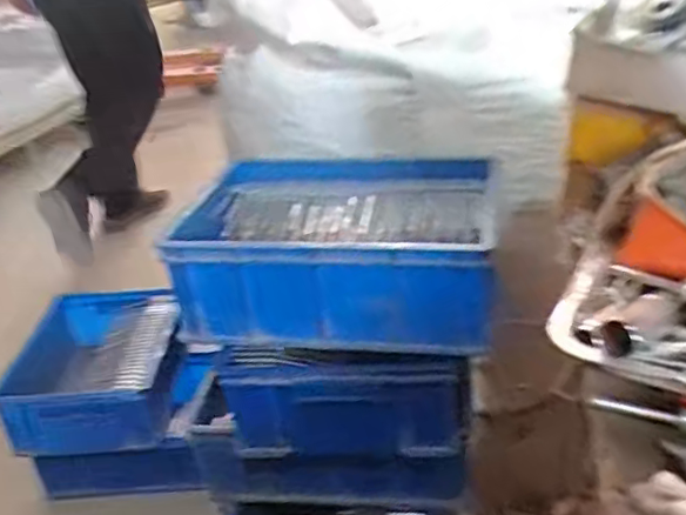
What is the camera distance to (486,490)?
3.667 ft

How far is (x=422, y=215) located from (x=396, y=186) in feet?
0.272

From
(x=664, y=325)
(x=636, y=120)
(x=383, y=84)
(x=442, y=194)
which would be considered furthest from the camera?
(x=383, y=84)

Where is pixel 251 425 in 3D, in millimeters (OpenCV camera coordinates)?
(-114, 210, 879)

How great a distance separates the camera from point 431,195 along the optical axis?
0.974m

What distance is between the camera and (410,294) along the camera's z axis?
78.1 cm

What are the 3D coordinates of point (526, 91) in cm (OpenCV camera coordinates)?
(27.2, -24.6, 103.7)

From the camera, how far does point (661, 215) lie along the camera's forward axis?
50.2 cm

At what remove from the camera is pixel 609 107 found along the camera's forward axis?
639 millimetres

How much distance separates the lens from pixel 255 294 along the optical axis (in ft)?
2.752

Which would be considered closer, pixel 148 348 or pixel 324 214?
pixel 324 214

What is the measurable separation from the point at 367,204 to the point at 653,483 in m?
0.655

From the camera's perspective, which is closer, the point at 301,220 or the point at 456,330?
the point at 456,330

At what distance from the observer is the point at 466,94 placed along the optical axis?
105.1cm

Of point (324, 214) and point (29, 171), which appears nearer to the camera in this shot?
point (324, 214)

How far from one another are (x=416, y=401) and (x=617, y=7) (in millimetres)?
488

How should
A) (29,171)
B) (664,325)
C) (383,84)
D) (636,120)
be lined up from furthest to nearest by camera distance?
(29,171) > (383,84) > (636,120) > (664,325)

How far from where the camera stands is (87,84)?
2229 mm

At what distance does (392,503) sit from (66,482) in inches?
22.70

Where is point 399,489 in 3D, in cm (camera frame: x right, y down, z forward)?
(8.3, 34.0, 102.5)

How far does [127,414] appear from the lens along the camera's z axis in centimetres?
112.9

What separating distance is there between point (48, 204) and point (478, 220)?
155.0 cm

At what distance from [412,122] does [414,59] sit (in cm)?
10.0
